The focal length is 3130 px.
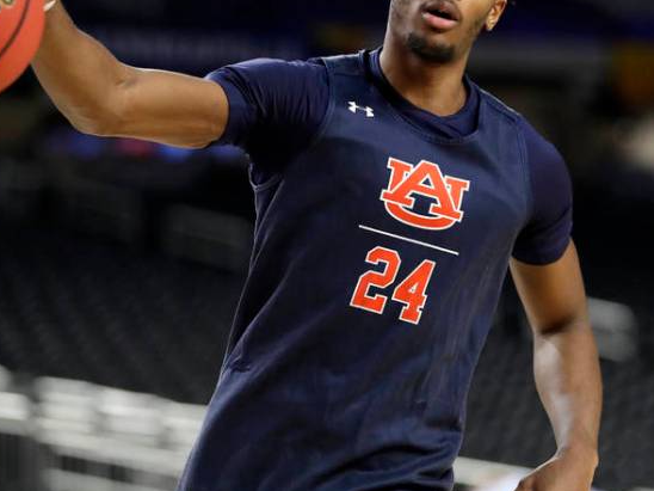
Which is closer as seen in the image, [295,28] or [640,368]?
[640,368]

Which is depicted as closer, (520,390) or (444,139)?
(444,139)

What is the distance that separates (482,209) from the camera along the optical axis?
5392 millimetres

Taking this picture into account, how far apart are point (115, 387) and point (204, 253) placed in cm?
1371

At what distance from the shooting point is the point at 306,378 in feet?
17.0

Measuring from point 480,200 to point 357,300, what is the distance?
1.16ft

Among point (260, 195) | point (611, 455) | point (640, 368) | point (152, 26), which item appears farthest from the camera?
point (152, 26)

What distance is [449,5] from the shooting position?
530 cm

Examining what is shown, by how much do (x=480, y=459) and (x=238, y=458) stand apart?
55.4 feet

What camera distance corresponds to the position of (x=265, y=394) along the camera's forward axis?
520 cm

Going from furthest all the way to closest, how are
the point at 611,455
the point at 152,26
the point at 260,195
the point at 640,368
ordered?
the point at 152,26
the point at 640,368
the point at 611,455
the point at 260,195

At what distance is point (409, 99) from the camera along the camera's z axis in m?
5.48

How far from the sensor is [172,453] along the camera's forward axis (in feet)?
60.5

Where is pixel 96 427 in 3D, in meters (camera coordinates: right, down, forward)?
(-1.42, 1.12, 19.28)

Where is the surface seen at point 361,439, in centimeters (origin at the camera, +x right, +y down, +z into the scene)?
(6, 32, 517)

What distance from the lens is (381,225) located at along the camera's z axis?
5.21 m

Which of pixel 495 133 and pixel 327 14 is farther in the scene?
pixel 327 14

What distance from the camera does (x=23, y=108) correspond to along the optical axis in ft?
142

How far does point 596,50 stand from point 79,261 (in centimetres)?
1381

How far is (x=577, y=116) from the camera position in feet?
160

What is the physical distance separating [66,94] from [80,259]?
29543 millimetres

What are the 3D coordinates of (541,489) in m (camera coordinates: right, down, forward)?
(0.37, 0.42, 5.43)

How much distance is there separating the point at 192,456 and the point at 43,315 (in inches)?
929
